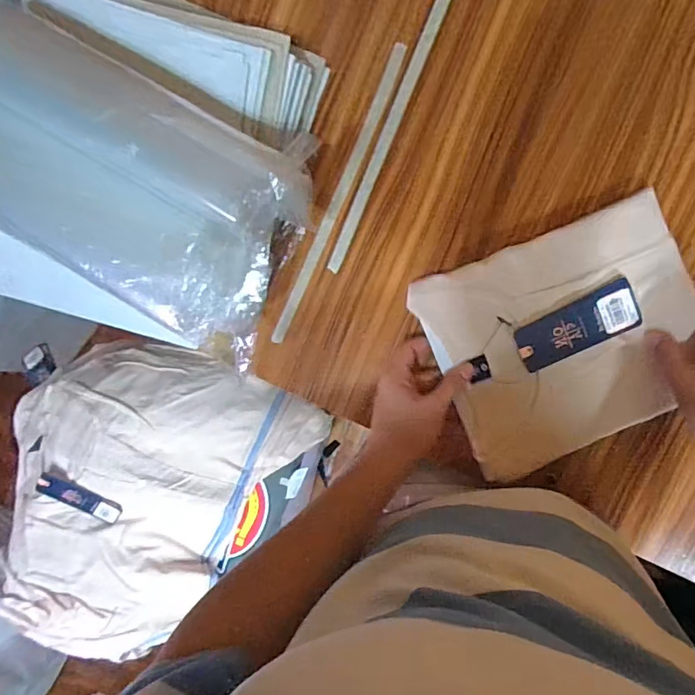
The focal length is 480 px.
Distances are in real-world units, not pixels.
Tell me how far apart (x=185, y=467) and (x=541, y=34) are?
0.746 meters

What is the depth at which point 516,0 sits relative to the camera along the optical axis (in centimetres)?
49.1

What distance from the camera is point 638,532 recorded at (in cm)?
45.2

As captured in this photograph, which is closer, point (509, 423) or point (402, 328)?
point (509, 423)

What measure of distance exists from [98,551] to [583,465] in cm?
75.4

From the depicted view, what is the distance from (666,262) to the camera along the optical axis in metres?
0.430

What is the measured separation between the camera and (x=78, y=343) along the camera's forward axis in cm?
95.2

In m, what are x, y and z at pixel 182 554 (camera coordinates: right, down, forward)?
(-0.278, 0.364, 0.831)

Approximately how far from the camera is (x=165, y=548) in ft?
2.696

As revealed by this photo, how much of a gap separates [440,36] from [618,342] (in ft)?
1.131

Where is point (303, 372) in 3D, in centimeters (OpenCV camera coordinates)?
(-4.3, 3.4, 53.9)

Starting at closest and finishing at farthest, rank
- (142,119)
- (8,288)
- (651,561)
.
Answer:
(142,119), (651,561), (8,288)

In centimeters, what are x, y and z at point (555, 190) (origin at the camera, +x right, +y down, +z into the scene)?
(21.3, -15.3, 48.2)

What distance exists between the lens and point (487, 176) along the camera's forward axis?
0.497m

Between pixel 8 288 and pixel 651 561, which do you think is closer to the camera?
pixel 651 561

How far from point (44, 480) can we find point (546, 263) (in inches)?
31.05

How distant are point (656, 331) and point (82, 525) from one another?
2.814ft

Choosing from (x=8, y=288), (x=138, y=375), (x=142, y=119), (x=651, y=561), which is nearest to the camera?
(x=142, y=119)

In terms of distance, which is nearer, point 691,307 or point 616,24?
point 691,307

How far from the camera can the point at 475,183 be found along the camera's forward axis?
499 mm

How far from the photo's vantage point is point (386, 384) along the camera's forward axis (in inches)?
18.27

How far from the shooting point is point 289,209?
389 mm

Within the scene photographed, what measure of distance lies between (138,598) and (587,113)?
925mm
